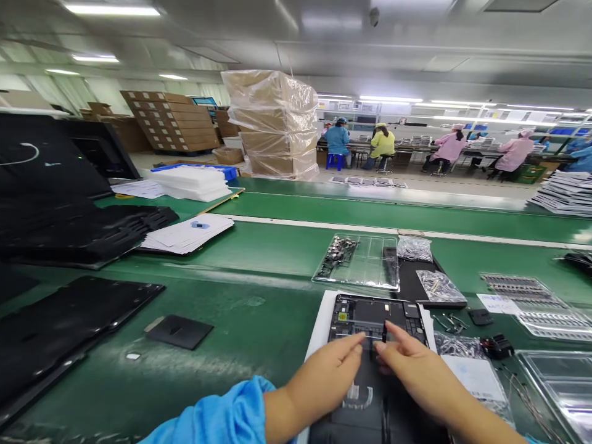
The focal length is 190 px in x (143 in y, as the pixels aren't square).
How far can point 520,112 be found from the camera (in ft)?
8.099

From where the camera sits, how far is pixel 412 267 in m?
0.488

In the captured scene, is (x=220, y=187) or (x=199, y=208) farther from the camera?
(x=220, y=187)

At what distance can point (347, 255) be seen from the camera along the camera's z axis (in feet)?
1.883

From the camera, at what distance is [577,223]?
30.08 inches

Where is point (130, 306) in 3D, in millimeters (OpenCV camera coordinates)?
(-339, 239, 513)

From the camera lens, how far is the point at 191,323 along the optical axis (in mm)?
458

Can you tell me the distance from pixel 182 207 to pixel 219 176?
28.1cm

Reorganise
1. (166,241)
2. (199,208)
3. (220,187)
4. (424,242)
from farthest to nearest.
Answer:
(220,187)
(199,208)
(166,241)
(424,242)

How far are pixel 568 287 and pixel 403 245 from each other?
1.675 feet

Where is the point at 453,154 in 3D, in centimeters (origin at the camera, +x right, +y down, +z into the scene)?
(322.1, -187.6, 327.6)

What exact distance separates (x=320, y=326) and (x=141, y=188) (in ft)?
4.206

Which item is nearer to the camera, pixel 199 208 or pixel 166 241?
pixel 166 241

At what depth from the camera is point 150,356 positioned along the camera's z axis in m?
0.420

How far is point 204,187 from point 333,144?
3.469 meters

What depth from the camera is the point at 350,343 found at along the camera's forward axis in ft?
0.823

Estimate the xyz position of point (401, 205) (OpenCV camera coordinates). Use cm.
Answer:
(54.7, -11.2, 89.7)

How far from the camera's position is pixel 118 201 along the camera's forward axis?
1.071m

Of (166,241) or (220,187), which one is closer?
(166,241)

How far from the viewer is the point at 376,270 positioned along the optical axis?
0.500 meters

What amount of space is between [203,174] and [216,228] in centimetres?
50.3

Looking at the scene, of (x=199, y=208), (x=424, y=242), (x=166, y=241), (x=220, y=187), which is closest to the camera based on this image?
(x=424, y=242)

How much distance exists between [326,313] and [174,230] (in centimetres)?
65.5
